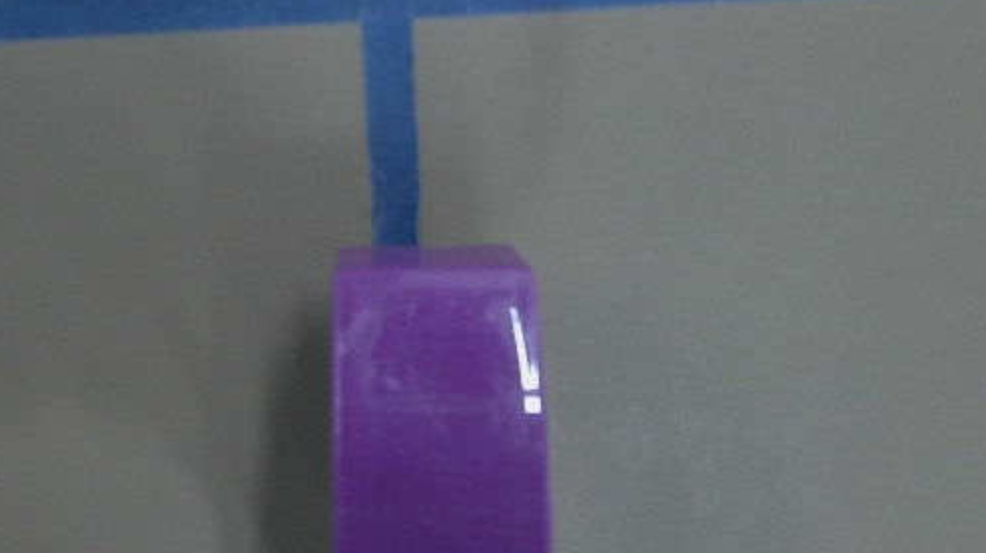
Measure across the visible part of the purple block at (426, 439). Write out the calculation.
Actual size ≈ 3.1 cm
Edges: (336, 440), (546, 438)
Size in the image = √((546 - 336)² + (440 - 438)²) = 210 px
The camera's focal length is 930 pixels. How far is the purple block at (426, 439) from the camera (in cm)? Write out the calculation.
Distance from the camera = focal length · actual size / size in the image = 930 · 3.1 / 210 = 13.7 cm
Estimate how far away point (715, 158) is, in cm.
18.3
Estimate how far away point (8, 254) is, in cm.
18.4
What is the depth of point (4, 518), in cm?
18.9
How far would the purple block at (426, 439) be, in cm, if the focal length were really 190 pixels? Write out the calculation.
Distance from the camera = focal length · actual size / size in the image = 190 · 3.1 / 210 = 2.8 cm
